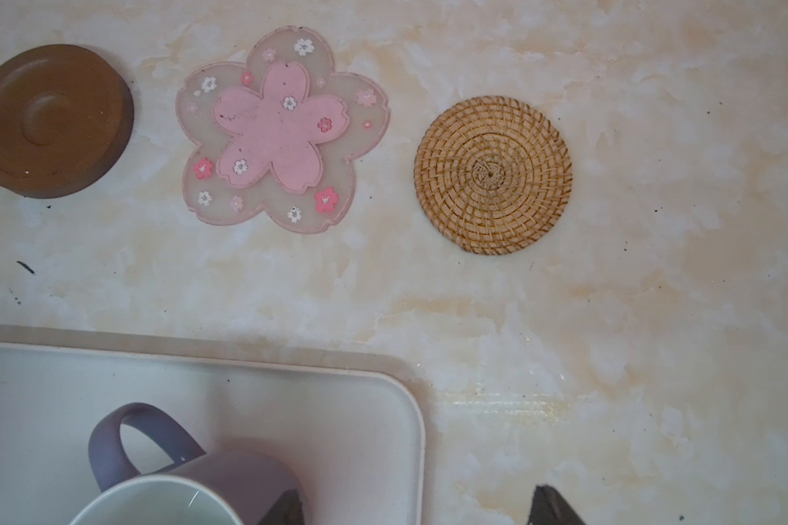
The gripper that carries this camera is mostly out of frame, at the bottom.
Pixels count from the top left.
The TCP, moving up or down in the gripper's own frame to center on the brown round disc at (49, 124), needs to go 0.062 m up.
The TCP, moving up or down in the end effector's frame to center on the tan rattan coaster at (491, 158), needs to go 0.042 m up.
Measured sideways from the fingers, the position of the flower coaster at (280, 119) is 0.099 m left.
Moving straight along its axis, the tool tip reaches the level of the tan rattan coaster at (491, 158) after 0.222 m.
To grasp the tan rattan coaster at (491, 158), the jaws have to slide right.
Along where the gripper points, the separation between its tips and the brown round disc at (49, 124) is 0.235 m.
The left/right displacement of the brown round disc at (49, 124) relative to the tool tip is 0.262 m left.
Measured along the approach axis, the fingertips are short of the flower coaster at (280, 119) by 0.245 m.
